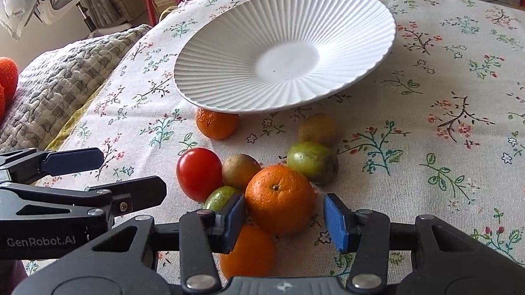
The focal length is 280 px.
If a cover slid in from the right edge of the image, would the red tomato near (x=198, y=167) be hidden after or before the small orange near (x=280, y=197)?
After

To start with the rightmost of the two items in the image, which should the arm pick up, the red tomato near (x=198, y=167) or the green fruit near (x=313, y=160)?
The green fruit

